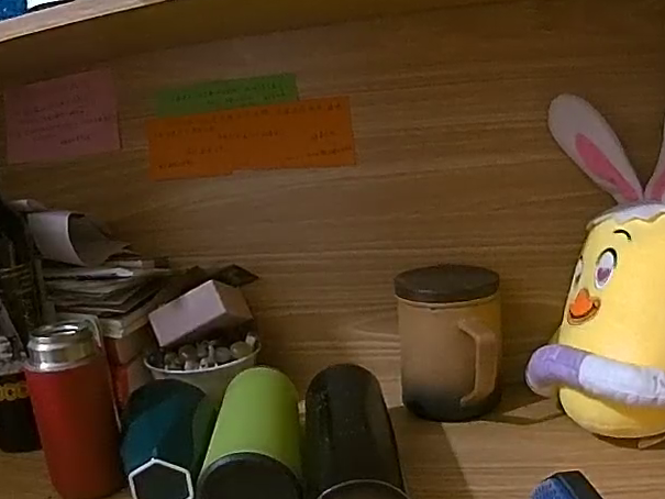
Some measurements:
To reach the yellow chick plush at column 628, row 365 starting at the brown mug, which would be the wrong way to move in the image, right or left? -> left
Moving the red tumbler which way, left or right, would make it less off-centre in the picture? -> right
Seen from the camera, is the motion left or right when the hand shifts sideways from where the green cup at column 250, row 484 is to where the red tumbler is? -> left
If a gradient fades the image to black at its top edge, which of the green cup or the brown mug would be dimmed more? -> the brown mug
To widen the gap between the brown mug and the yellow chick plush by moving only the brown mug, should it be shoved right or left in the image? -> left
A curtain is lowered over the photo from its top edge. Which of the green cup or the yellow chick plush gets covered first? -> the yellow chick plush
